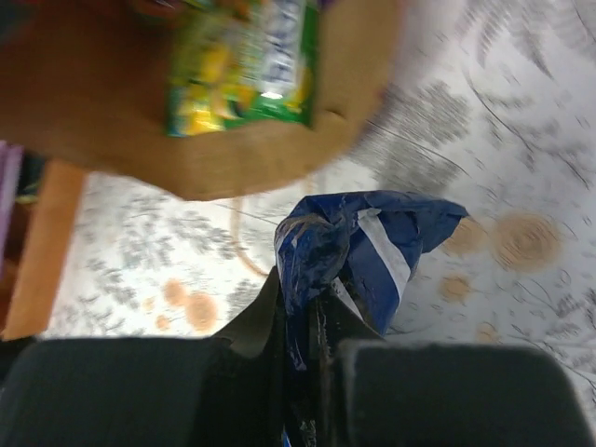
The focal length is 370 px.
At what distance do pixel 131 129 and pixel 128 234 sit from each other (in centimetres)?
14.4

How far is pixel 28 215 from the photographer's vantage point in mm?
442

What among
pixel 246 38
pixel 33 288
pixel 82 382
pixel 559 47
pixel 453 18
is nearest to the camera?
pixel 82 382

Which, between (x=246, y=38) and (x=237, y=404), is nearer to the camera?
(x=237, y=404)

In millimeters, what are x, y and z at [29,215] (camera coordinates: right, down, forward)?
(-334, -15, 442)

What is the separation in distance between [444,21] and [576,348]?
0.241m

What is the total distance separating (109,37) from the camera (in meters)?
0.370

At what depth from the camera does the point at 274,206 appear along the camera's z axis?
1.082 feet

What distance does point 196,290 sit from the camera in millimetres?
370

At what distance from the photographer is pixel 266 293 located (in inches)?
4.30

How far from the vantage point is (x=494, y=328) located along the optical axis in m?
0.246

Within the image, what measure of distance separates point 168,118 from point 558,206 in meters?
0.327

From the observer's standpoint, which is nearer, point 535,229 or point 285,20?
point 535,229

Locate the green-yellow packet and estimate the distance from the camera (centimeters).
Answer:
(243,65), 30.2 centimeters

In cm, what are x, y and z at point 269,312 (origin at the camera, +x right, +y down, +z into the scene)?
(-0.8, 2.2, 9.4)

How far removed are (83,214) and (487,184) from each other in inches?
18.09

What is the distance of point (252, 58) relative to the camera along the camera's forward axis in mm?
298

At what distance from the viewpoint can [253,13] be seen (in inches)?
12.26
